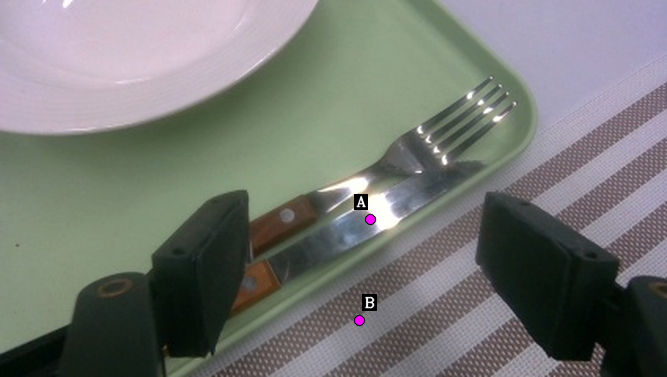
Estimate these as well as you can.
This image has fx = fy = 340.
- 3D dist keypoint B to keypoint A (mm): 42
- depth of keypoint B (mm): 137
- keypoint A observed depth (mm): 150
